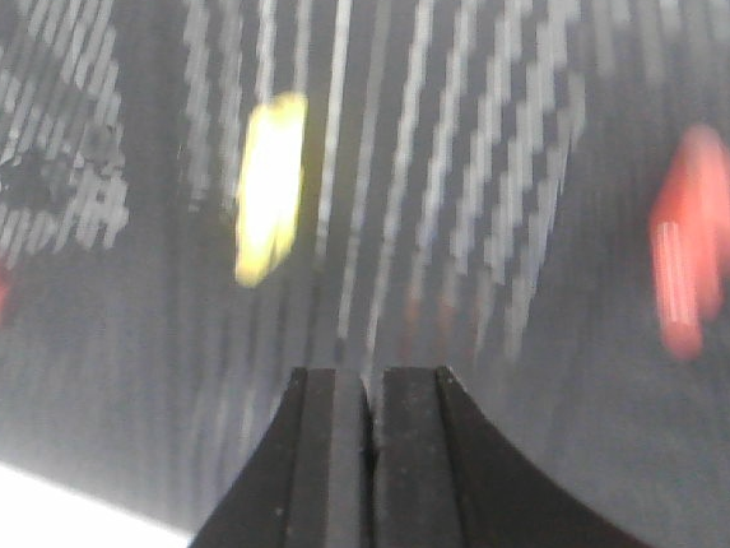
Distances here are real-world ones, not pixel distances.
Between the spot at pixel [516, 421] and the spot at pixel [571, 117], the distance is 15.6 cm.
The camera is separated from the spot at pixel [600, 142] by 26.4 cm.
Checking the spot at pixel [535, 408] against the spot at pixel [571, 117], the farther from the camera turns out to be the spot at pixel [535, 408].
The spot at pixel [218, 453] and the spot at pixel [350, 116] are 23.7 cm apart.
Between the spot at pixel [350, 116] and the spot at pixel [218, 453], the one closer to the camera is the spot at pixel [350, 116].
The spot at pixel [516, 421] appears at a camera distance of 33.1 cm.
